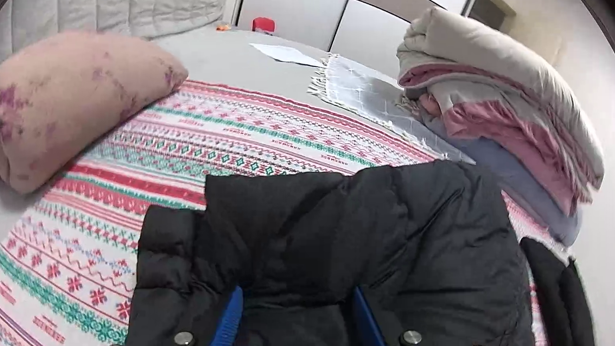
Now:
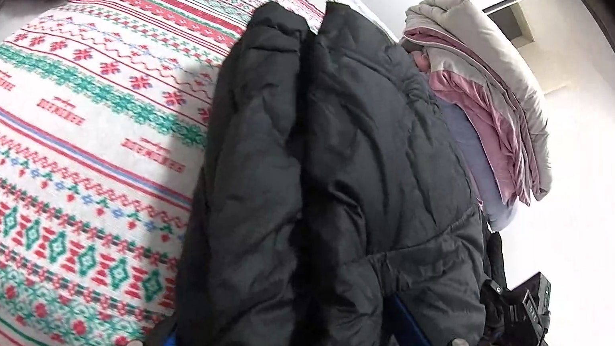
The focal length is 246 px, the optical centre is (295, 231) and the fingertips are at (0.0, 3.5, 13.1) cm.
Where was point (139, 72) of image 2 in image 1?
[96, 284]
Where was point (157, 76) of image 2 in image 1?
[111, 286]
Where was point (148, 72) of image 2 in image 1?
[103, 283]
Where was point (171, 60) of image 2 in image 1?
[121, 263]
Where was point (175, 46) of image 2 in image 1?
[124, 242]
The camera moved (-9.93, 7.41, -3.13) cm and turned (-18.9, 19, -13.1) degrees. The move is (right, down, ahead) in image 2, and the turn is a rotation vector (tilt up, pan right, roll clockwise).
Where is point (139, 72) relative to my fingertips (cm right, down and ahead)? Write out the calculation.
Same point in image 1: (96, 284)
Lens distortion: too large to triangulate
Depth: about 12.1 cm
Right of the camera: about -11.2 cm
Down from the camera: about -11.4 cm
Offset = (right, down, depth) - fingertips = (-11.2, -11.4, 12.1) - (0.0, 3.5, 13.1) = (-11.2, -14.9, -1.0) cm
Between the fingers? no
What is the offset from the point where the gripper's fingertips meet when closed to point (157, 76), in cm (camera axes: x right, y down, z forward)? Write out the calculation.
Same point in image 1: (111, 286)
Lens distortion: too large to triangulate
Depth: about 13.0 cm
Right of the camera: about -9.9 cm
Down from the camera: about -11.2 cm
Offset = (right, down, depth) - fingertips = (-9.9, -11.2, 13.0) - (0.0, 3.5, 13.1) = (-9.9, -14.7, -0.1) cm
Between the fingers? no
